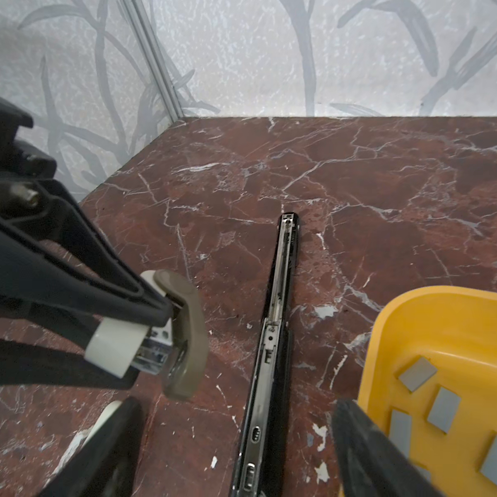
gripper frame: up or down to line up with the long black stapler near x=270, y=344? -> down
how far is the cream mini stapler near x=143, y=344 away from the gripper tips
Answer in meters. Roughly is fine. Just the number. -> 0.04
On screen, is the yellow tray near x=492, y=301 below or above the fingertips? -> above
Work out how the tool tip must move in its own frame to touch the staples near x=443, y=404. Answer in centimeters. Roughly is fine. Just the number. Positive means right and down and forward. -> [+15, +9, +7]
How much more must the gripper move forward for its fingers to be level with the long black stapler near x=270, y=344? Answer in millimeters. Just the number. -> 122
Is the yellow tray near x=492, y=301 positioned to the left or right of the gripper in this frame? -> right
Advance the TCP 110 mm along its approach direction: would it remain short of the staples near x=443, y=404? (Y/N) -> N
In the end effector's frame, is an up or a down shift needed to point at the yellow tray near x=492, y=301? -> down
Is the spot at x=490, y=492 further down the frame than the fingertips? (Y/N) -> Y
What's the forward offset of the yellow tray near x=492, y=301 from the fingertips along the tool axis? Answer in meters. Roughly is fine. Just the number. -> 0.09
